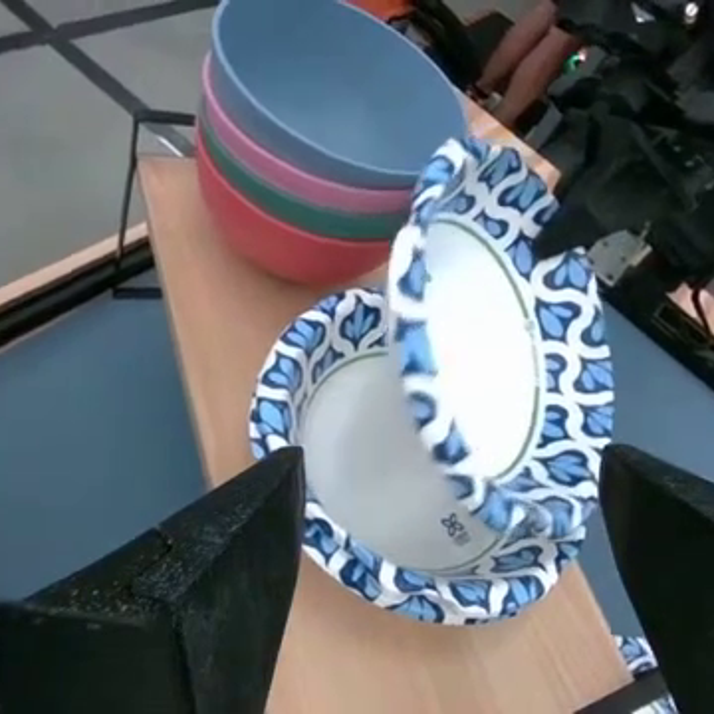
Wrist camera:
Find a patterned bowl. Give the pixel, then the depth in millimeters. (x=504, y=367), 349 millimetres
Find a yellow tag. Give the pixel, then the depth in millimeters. no yellow tag visible
